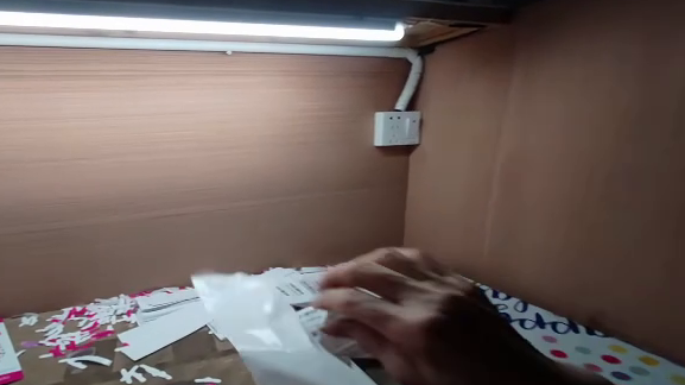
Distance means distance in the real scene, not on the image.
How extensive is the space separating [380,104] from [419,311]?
0.681m

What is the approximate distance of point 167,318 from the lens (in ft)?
1.800

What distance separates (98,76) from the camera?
0.499 meters

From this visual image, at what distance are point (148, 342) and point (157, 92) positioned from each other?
0.519m

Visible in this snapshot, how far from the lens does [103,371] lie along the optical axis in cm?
41.9

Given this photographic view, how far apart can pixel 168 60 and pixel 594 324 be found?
809mm

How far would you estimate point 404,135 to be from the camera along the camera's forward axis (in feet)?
2.700

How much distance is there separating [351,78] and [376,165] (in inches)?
9.70

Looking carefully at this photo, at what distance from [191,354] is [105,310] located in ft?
0.691

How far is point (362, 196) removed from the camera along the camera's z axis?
87.4 centimetres

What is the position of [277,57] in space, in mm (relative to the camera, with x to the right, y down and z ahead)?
(-114, -315, 646)

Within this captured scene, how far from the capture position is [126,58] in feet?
1.670

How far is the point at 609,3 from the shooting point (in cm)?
55.8

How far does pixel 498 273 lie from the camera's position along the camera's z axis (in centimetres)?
74.4

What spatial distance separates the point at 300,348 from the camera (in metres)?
0.323

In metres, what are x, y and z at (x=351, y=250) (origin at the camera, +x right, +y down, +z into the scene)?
(0.015, 0.178, 0.917)

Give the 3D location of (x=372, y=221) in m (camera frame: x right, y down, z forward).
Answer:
(0.060, 0.086, 0.910)
